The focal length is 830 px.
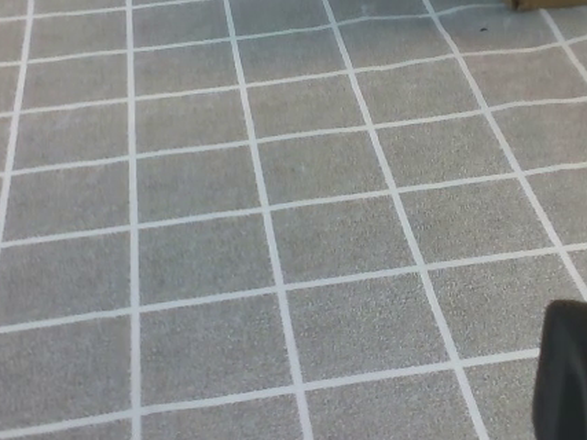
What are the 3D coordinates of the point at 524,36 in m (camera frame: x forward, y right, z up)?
(0.381, 0.106, 0.084)

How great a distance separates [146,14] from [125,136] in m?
0.096

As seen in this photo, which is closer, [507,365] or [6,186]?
[507,365]

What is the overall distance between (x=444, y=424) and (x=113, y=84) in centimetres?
21.5

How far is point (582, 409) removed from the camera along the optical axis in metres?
0.083

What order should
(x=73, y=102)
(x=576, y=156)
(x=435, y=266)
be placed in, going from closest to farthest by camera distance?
(x=435, y=266)
(x=576, y=156)
(x=73, y=102)

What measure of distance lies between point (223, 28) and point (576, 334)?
1.071ft

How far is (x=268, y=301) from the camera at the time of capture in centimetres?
27.7

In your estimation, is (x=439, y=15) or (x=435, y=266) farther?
(x=439, y=15)

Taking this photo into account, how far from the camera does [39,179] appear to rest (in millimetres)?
328

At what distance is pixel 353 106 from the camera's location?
0.351 metres

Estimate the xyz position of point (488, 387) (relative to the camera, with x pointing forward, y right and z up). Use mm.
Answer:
(251, 58, -50)

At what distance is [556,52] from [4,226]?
244 mm

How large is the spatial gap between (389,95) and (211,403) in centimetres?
16.4

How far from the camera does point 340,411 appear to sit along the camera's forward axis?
24.7 centimetres

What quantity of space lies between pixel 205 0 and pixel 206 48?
0.044 m

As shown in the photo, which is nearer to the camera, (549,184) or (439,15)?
(549,184)

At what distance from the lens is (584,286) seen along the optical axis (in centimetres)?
27.6

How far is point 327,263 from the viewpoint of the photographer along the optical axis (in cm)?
28.9

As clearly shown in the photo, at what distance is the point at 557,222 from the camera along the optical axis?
0.297 m

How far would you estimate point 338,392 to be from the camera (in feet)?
0.825

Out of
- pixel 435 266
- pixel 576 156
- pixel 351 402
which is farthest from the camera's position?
pixel 576 156

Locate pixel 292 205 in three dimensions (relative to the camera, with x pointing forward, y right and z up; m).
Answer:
(0.310, -0.001, 0.005)
